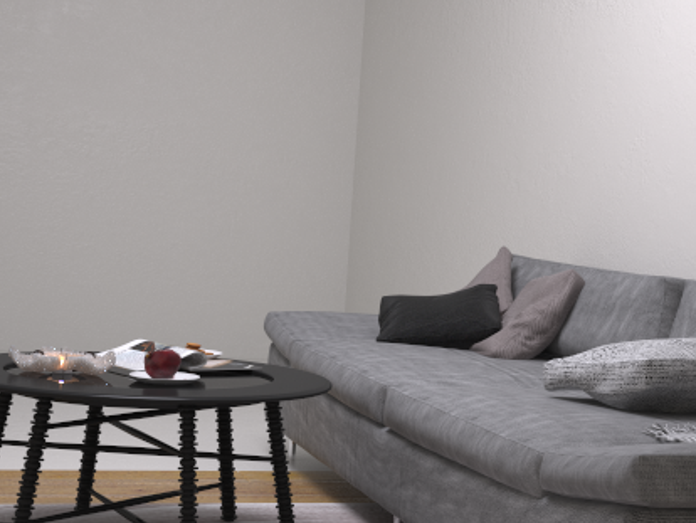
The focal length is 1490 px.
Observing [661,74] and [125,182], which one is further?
[125,182]

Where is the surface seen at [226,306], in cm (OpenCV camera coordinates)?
(-69, 26, 865)

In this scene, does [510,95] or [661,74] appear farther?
[510,95]

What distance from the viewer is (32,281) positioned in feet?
27.5

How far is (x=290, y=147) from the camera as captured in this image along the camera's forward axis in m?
8.70

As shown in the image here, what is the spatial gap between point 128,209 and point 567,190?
3.45 metres

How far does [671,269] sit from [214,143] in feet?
13.9

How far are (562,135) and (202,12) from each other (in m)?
3.32

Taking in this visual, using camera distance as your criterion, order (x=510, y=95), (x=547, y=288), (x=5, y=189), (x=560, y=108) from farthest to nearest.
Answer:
(x=5, y=189)
(x=510, y=95)
(x=560, y=108)
(x=547, y=288)

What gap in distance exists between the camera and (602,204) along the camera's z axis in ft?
17.7

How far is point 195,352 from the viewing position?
12.6 feet

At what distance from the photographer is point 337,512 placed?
169 inches

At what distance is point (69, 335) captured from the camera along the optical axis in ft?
27.7

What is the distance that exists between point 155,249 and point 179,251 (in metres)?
0.13

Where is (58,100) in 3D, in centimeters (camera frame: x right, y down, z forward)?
(-158, -89, 836)

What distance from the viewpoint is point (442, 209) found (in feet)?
23.5

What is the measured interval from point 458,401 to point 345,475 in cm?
80

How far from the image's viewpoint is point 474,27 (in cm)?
687

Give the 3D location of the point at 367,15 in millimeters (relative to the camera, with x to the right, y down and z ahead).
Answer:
(116, -1432, 8710)

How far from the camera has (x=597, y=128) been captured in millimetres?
5478

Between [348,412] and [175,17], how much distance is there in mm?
4683

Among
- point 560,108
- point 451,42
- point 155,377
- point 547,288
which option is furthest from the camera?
point 451,42

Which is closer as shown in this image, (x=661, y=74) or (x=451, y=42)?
(x=661, y=74)
